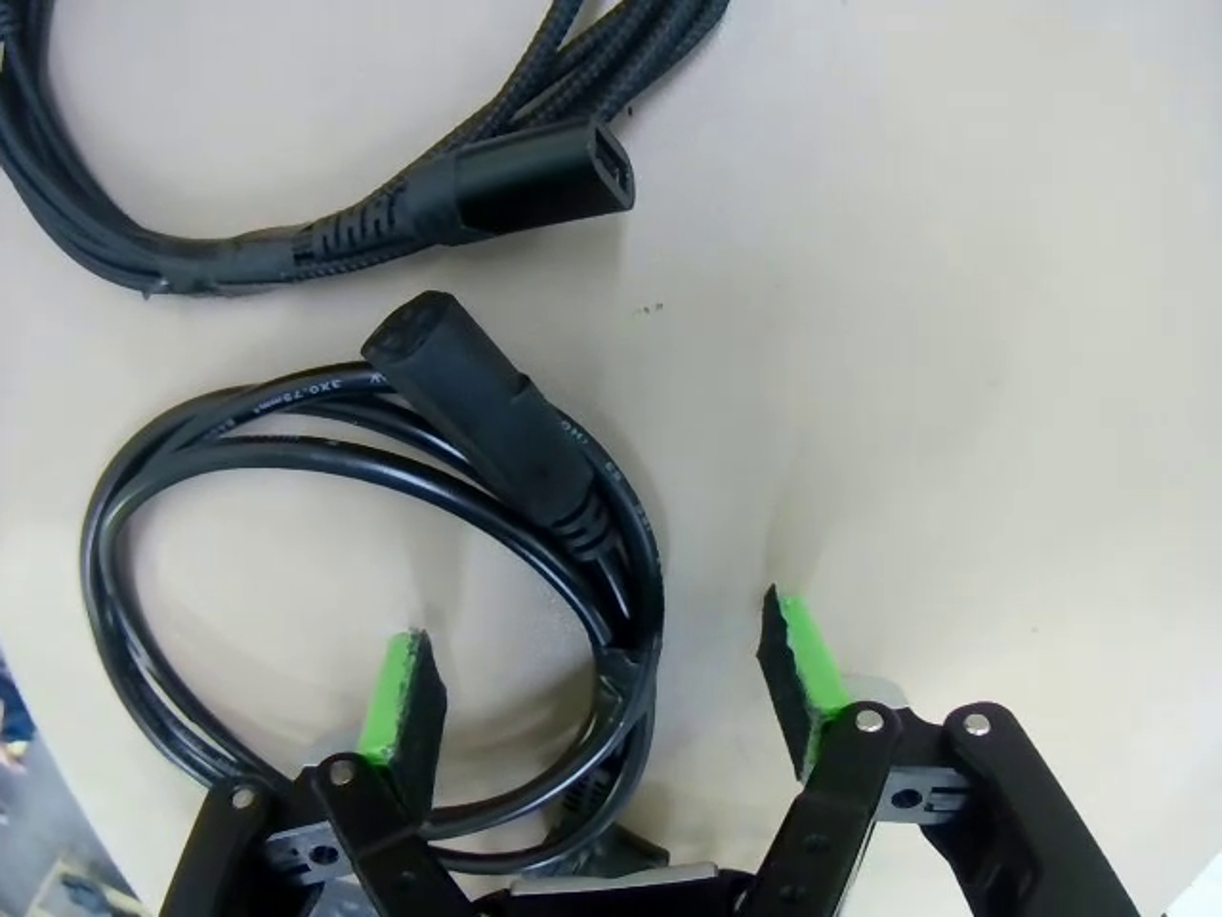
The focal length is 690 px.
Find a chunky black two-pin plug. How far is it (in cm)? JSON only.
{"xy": [430, 348], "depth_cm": 10.1}
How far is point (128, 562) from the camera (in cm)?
15.9
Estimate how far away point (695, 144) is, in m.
0.118
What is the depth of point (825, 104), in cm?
11.3
